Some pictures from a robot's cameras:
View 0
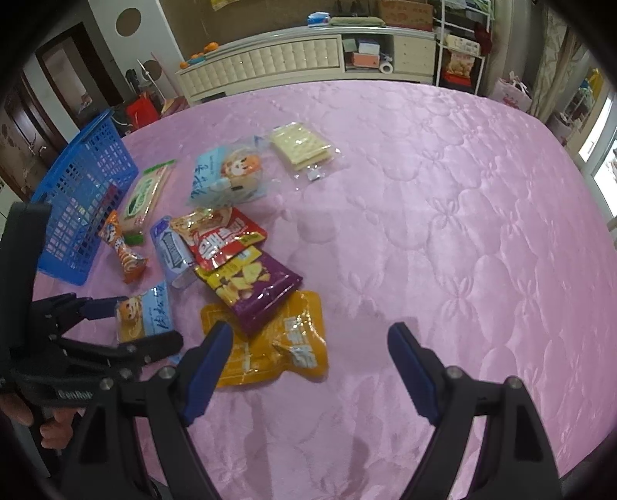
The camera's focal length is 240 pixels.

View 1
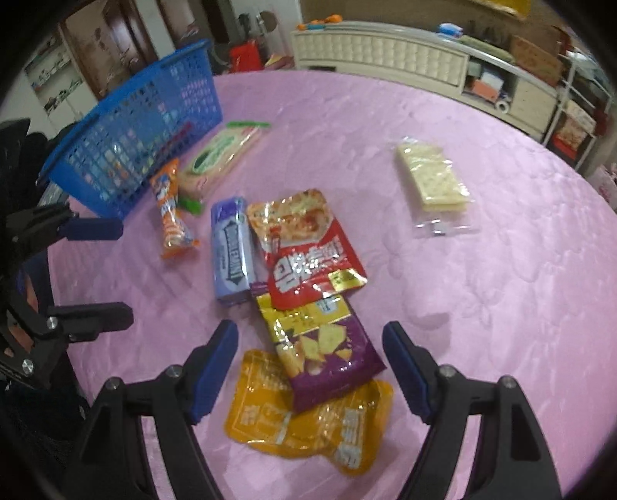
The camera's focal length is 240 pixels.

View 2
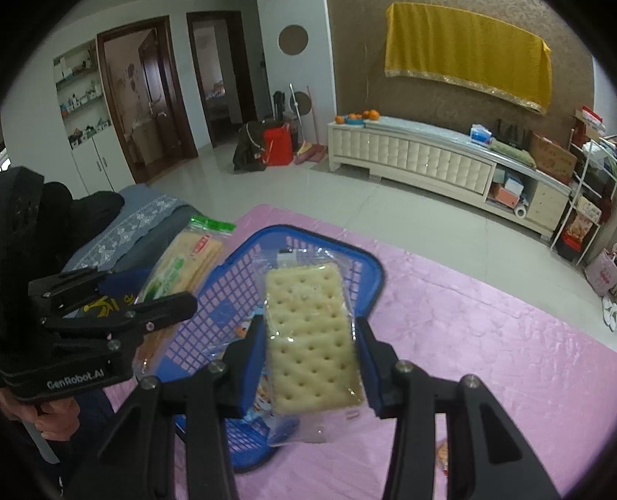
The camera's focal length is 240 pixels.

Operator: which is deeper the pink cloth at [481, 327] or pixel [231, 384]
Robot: The pink cloth at [481, 327].
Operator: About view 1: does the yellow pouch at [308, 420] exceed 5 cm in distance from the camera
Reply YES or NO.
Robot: YES.
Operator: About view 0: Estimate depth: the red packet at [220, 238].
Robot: 16.5 cm.
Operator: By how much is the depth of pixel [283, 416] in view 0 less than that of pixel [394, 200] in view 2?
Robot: 119.2 cm.
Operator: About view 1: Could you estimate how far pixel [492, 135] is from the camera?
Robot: 19.5 cm.
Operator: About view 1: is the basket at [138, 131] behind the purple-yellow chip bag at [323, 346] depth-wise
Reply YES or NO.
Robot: YES.
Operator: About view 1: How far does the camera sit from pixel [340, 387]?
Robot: 10.3 cm.
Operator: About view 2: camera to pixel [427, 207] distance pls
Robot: 124.0 cm.
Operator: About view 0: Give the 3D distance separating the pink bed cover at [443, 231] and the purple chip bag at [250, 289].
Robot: 15.0 cm.
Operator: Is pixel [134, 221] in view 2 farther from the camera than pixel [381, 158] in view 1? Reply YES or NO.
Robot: YES.
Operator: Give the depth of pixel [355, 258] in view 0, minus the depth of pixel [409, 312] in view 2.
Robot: -17.0 cm.
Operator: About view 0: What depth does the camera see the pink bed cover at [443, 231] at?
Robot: 16.5 cm.
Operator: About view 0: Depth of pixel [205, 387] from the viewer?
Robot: 7.0 cm.
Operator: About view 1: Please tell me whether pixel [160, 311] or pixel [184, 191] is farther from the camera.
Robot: Pixel [184, 191].
